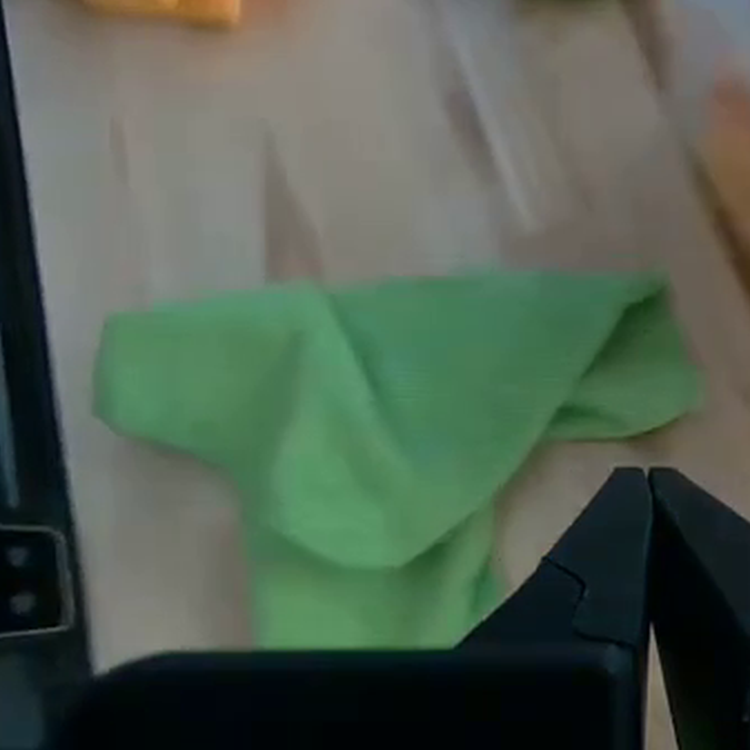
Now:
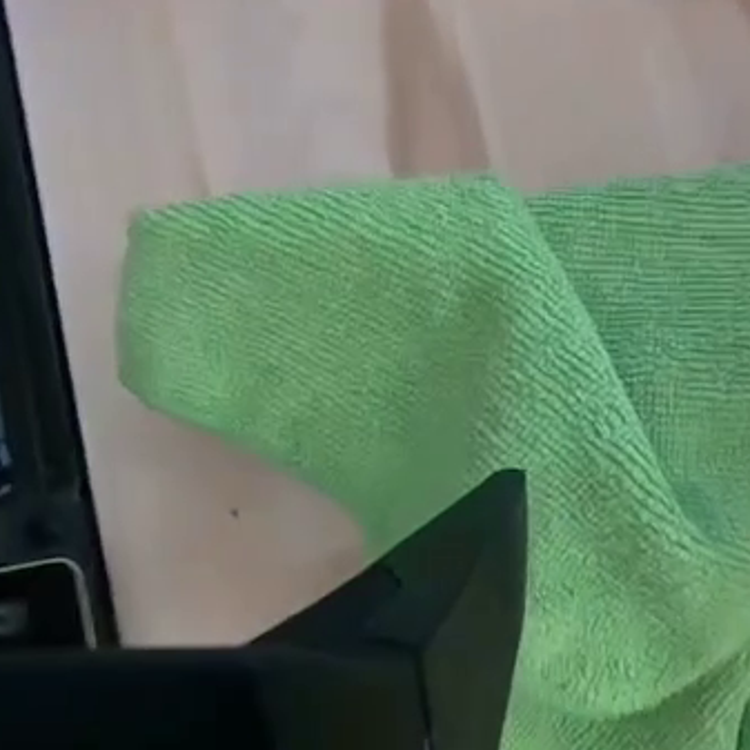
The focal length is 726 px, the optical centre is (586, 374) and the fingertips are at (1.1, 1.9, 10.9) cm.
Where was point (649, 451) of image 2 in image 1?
[384, 424]
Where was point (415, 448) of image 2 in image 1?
[258, 433]
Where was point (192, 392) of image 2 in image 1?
[135, 416]
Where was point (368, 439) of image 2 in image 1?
[233, 432]
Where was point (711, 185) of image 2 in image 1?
[433, 282]
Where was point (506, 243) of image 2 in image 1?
[312, 321]
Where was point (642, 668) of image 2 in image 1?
[384, 539]
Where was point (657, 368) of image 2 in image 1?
[394, 381]
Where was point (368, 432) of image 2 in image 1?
[233, 428]
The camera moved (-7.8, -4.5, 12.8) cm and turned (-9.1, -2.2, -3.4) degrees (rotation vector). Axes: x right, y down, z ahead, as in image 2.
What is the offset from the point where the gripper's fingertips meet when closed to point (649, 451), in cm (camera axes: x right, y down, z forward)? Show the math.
Match in image 1: (384, 424)
Lens distortion: small
Corrected for the turn = (384, 424) rotated by (9.1, 2.2, 3.4) degrees = (414, 297)
Shift in x = 414 - 649 = -235 px
Pixels from centre = 414 - 586 = -172 px
Depth = (focal length · move right - pixels from centre · move ahead) / shift = (726 · (-7.8) - (-172) · 12.8) / (-235) = (-5662.8 - (-2201.6)) / (-235) = -3461.2 / (-235) = 14.7 cm
Right of the camera = (x - centre x) · depth / focal length = (649 - 586) · 14.7 / 726 = 1.3 cm
Down from the camera = (y - centre y) · depth / focal length = (451 - 374) · 14.7 / 726 = 1.6 cm
Offset = (right, down, depth) - fingertips = (1.3, 1.6, 14.7) - (1.1, 1.9, 10.9) = (0.2, -0.3, 3.8) cm
Would the fingertips close on that exact spot? no
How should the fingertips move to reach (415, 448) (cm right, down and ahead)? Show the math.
Match in image 1: (258, 433)
Lens distortion: small
Corrected for the turn = (258, 433) rotated by (9.1, 2.2, 3.4) degrees = (291, 299)
Shift in y = 299 - 448 = -149 px
Pixels from centre = 299 - 374 = -75 px
Depth = (focal length · move down - pixels from centre · move ahead) / shift = (726 · (-4.5) - (-75) · 12.8) / (-149) = (-3267 - (-960)) / (-149) = -2307 / (-149) = 15.5 cm
Right of the camera = (x - centre x) · depth / focal length = (415 - 586) · 15.5 / 726 = -3.7 cm
Down from the camera = (y - centre y) · depth / focal length = (448 - 374) · 15.5 / 726 = 1.6 cm
Offset = (right, down, depth) - fingertips = (-3.7, 1.6, 15.5) - (1.1, 1.9, 10.9) = (-4.8, -0.3, 4.6) cm
Would the fingertips close on that exact spot? no
